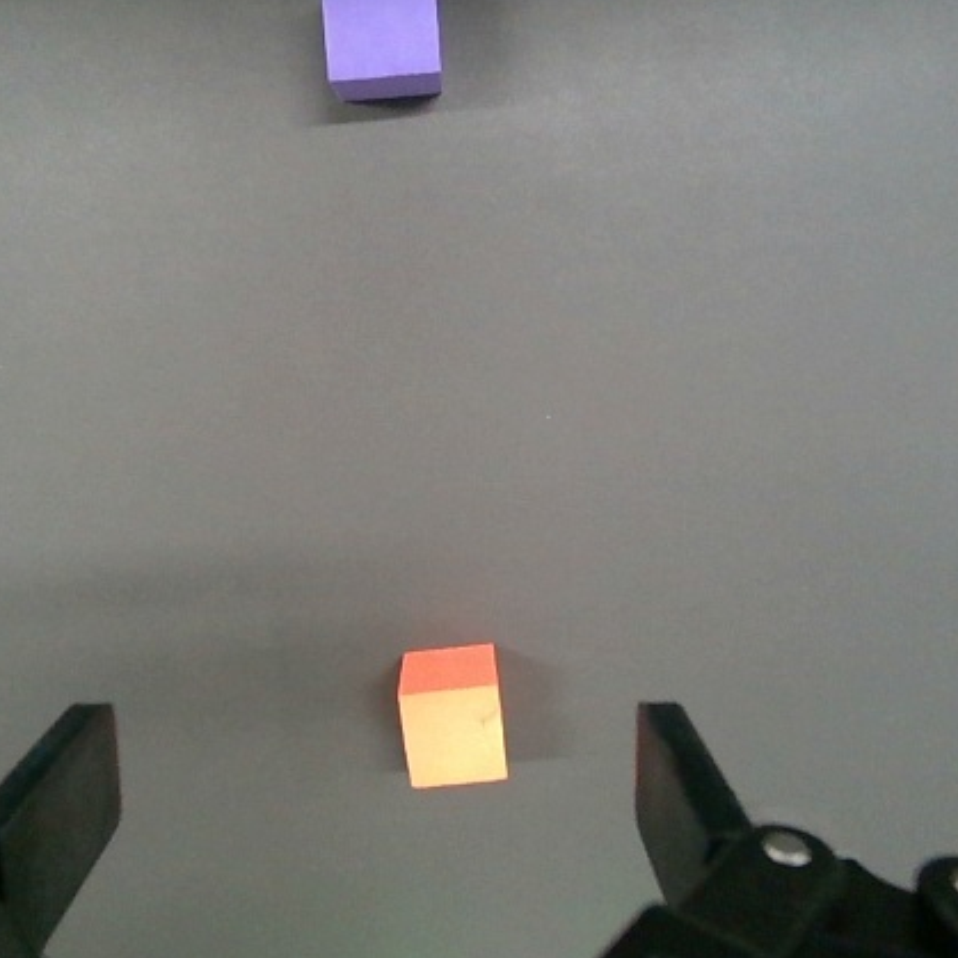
What is the distance between the camera and the orange block at pixel (x=453, y=719)?
[A] 0.54 metres [B] 0.94 metres [C] 1.64 metres
Answer: [A] 0.54 metres
How much distance separates the camera from the purple block at pixel (x=380, y=26)?
[A] 0.81 metres [B] 0.48 metres [C] 1.39 metres [D] 0.28 metres
Answer: [B] 0.48 metres
Give your best guess for how wide the orange block at pixel (x=453, y=719) is.
[A] 0.06 metres [B] 0.10 metres [C] 0.04 metres [D] 0.17 metres
Answer: [A] 0.06 metres
